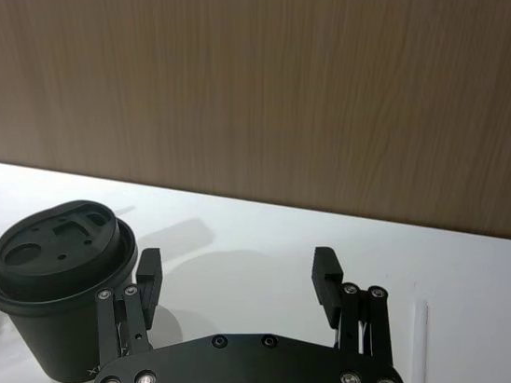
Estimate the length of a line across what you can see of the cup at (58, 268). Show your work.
Actual size ≈ 9.4 cm
Edge pixels: (28, 347), (85, 200)
Size in the image = √((85 - 28)² + (347 - 200)²) = 158 px
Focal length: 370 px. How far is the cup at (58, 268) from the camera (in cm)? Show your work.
Distance = focal length · actual size / size in the image = 370 · 9.4 / 158 = 22.0 cm
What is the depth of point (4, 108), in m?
0.519
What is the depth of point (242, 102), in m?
0.404
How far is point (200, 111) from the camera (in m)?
0.425
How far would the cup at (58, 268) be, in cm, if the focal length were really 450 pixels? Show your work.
Distance = focal length · actual size / size in the image = 450 · 9.4 / 158 = 26.8 cm
